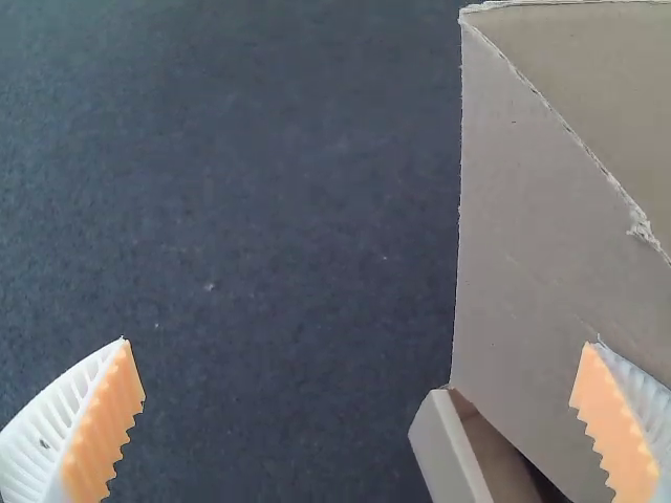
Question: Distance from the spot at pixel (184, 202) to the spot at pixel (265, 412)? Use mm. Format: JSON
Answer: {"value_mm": 134}

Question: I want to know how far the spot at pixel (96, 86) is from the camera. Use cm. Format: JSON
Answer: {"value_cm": 37.2}

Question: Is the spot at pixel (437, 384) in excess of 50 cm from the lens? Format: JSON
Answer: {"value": false}

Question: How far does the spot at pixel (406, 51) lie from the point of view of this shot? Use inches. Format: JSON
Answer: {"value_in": 15.5}

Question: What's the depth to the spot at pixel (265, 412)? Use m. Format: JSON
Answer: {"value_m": 0.271}

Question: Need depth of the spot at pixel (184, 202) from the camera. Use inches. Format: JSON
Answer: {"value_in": 12.8}

